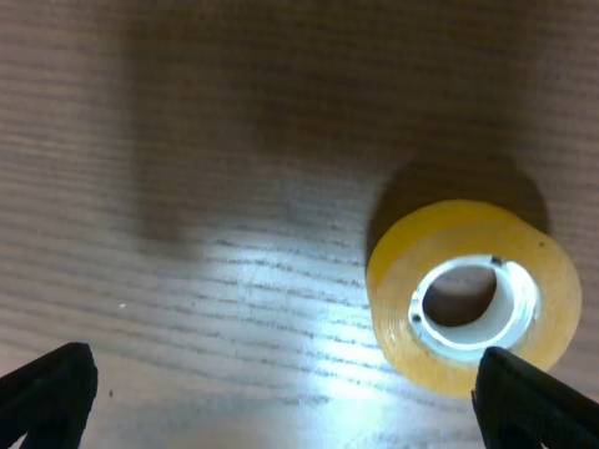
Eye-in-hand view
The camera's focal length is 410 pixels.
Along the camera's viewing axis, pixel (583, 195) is 11.9 centimeters out.
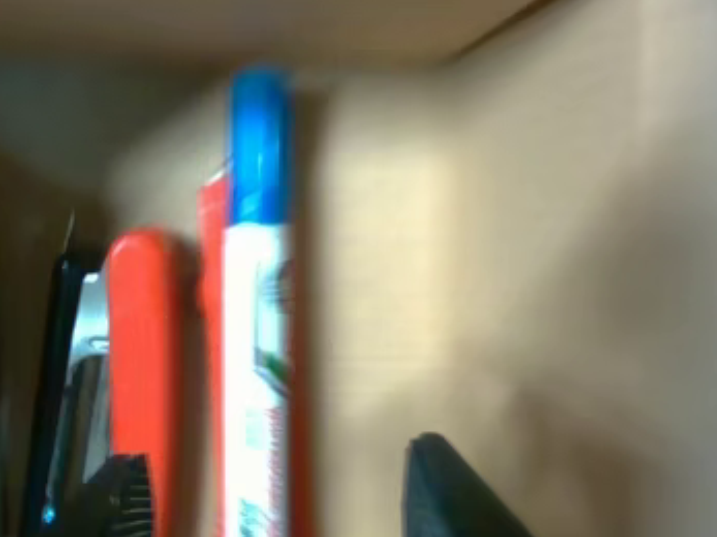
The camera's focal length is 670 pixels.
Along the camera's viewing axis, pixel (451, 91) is 19.8 centimeters out.
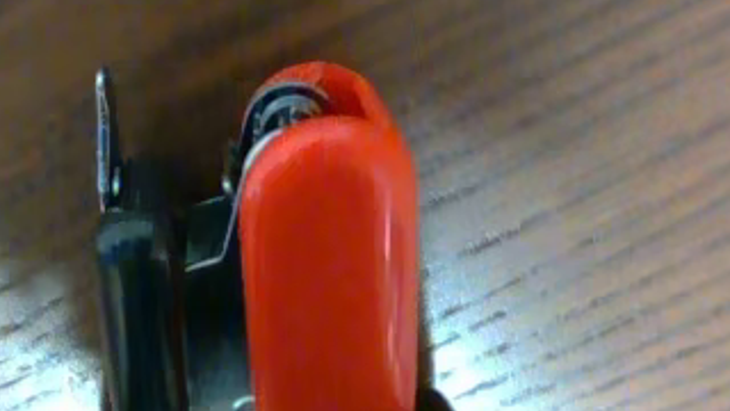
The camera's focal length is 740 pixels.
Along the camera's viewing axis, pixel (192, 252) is 7.8 centimeters out.
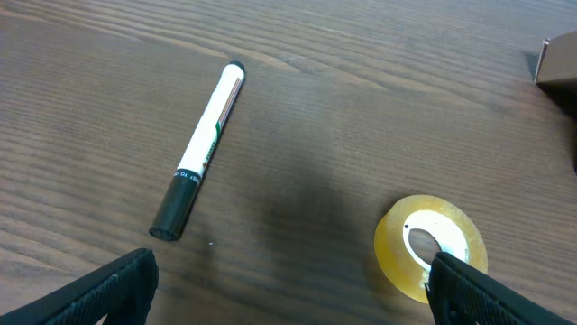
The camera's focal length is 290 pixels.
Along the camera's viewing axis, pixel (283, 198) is 18.1 centimeters out.
